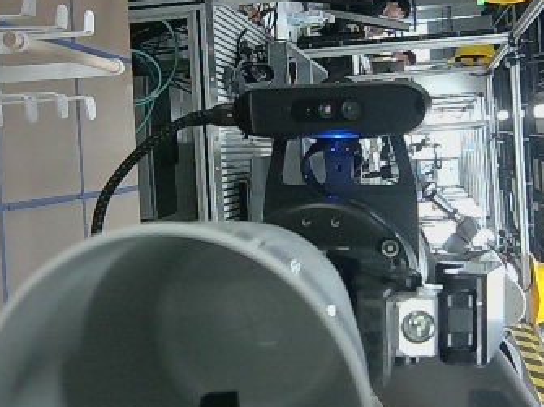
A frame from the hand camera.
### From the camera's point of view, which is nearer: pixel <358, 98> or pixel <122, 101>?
Should be pixel <358, 98>.

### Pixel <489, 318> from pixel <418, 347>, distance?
I get 1.0 inches.

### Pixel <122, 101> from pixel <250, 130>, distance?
I get 42.7 inches.

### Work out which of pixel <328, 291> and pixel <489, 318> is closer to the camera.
Looks like pixel <328, 291>.

